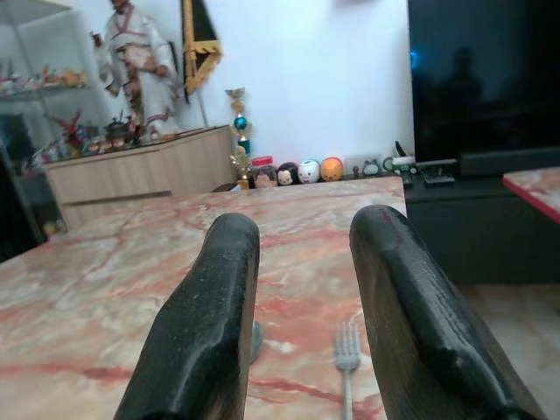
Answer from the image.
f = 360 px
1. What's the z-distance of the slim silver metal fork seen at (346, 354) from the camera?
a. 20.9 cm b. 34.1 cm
b. 34.1 cm
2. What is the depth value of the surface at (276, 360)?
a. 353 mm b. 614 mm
a. 353 mm
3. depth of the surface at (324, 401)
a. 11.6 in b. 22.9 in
a. 11.6 in
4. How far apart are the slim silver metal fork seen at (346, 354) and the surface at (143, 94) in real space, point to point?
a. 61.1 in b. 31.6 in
a. 61.1 in
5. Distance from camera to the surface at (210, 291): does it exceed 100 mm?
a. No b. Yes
a. No
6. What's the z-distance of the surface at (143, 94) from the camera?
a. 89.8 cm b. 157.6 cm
b. 157.6 cm
